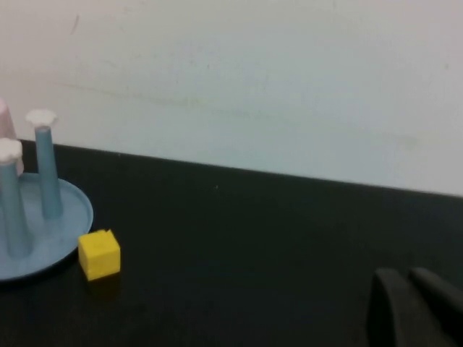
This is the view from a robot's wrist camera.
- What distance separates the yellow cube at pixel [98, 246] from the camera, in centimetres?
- around 34.9 cm
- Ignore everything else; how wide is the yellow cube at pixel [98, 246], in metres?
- around 0.033 m
